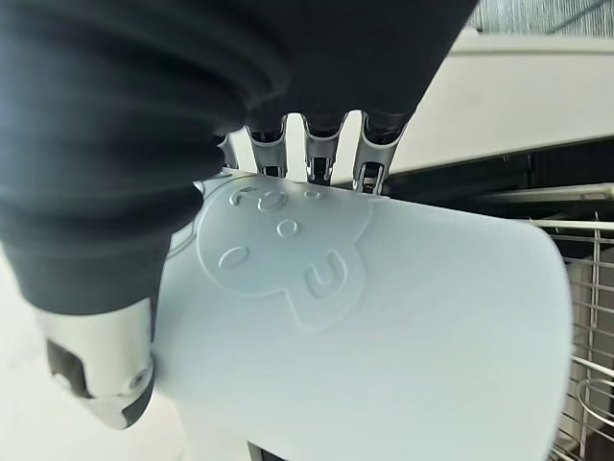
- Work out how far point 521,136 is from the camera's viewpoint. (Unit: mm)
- Estimated at 327 mm.
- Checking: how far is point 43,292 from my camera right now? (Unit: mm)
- Roughly 63 mm.
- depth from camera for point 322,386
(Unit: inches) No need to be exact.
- About 3 in.
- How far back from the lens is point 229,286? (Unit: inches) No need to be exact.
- About 4 in from the camera.
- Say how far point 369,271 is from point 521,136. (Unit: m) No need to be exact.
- Estimated: 0.35 m.
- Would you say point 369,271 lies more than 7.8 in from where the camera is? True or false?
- False.
